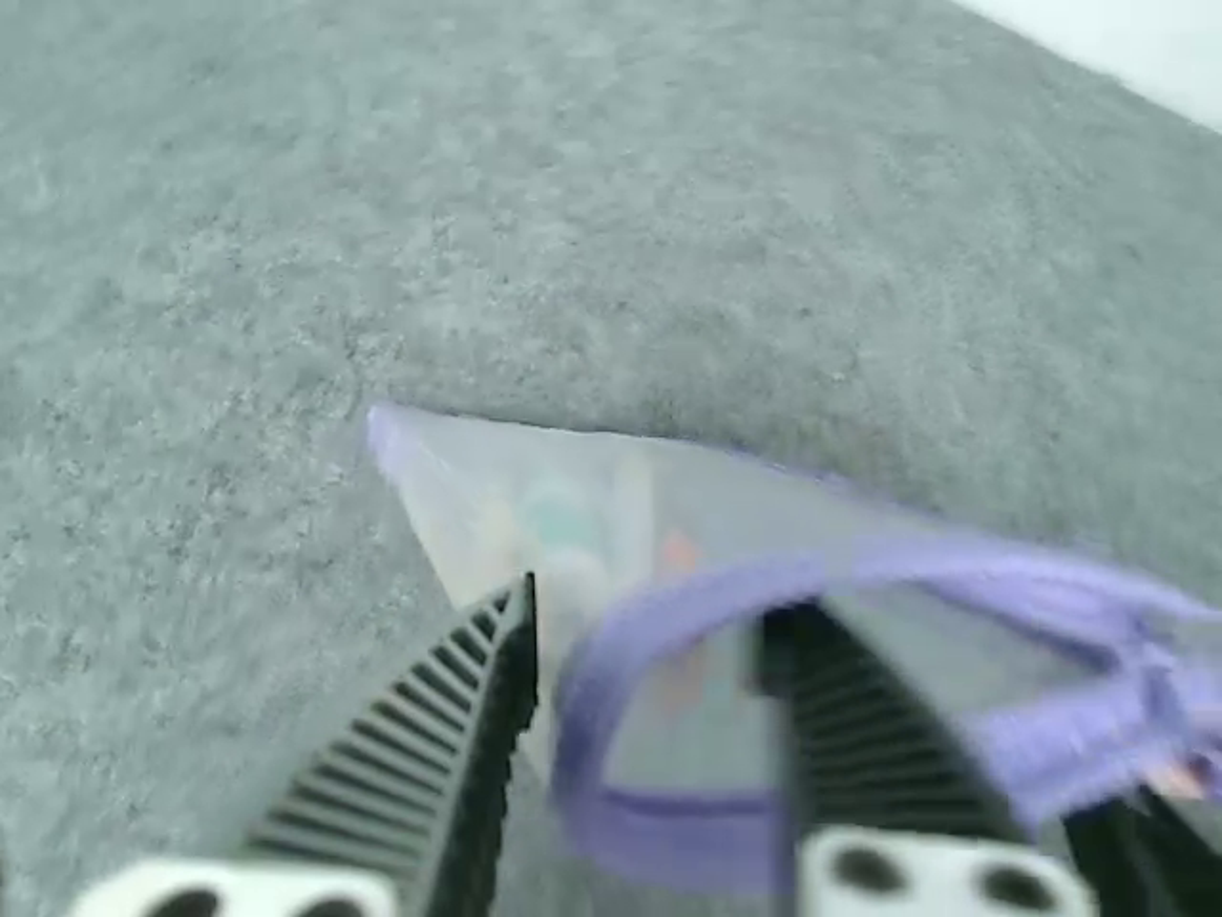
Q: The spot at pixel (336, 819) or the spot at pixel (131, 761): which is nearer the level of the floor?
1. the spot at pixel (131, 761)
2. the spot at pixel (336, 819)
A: 1.
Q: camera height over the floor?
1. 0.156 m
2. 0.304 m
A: 2.
